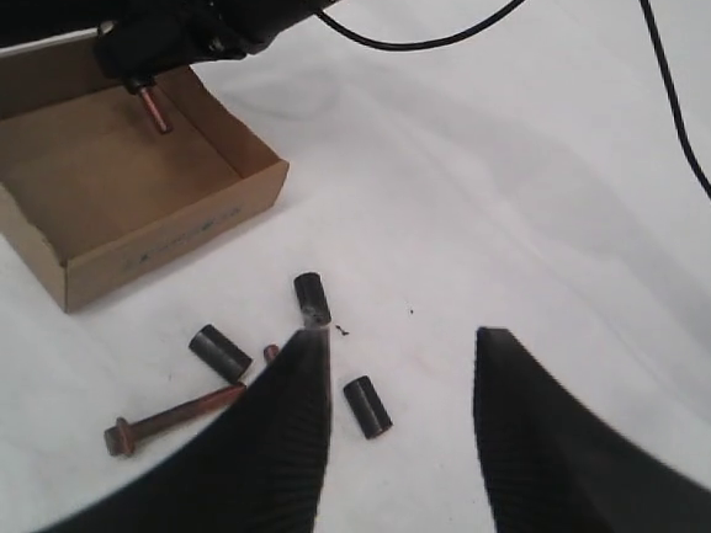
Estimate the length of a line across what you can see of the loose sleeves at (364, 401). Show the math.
Actual size ≈ 3.4 cm
Opposite edges: (354, 381), (380, 434)
Apparent size = √((380 − 354)² + (434 − 381)²) = 59 px
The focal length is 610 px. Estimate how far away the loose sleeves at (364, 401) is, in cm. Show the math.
Distance from the camera = focal length × actual size ÷ apparent size = 610 × 3.4 ÷ 59 = 35.2 cm
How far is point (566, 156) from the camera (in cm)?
60.6
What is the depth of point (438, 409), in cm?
39.4
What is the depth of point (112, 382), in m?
0.328
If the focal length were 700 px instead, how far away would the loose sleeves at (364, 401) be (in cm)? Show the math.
Distance from the camera = focal length × actual size ÷ apparent size = 700 × 3.4 ÷ 59 = 40.3 cm
